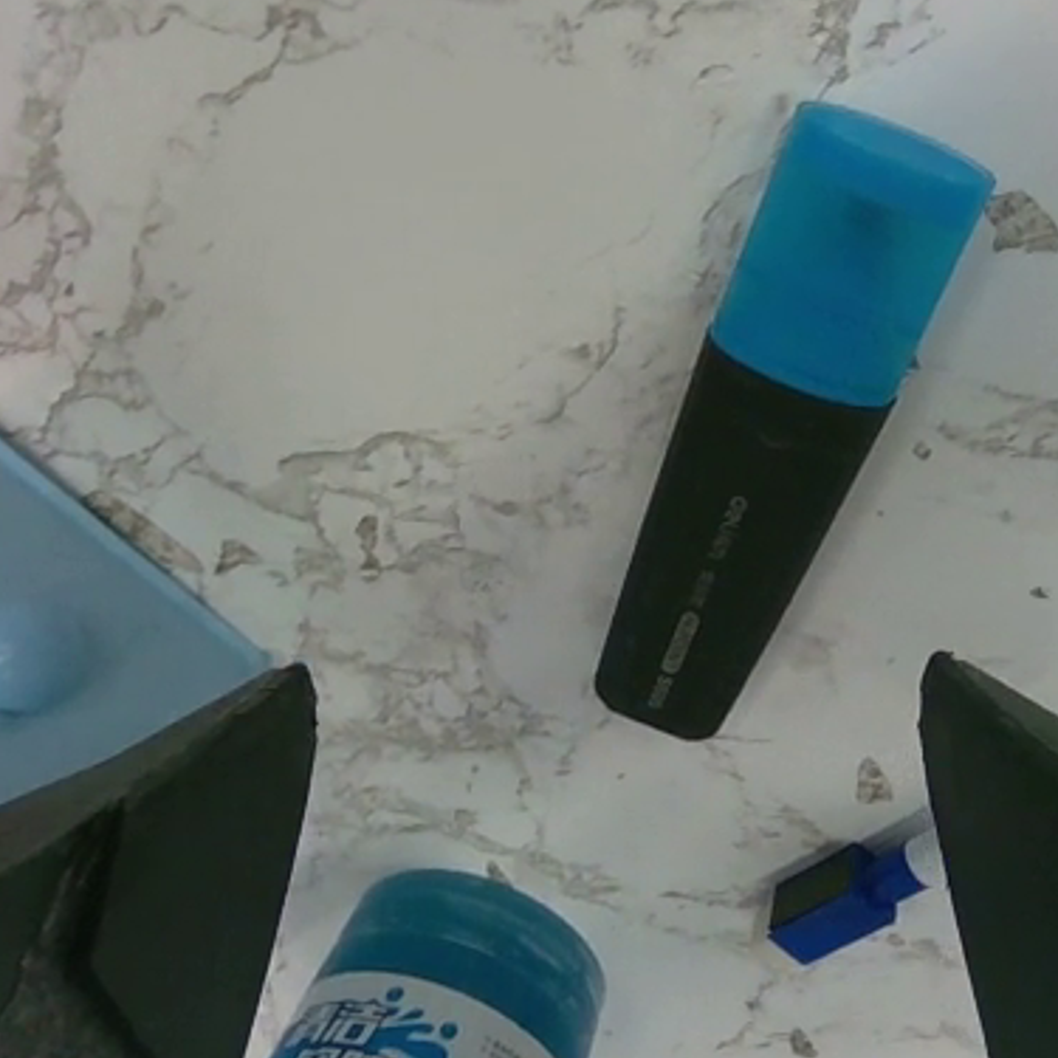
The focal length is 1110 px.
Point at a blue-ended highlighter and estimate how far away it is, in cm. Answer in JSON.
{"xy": [867, 215], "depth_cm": 13.4}
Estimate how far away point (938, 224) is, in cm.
13.3
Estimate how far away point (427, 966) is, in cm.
22.7
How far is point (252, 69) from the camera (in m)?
0.159
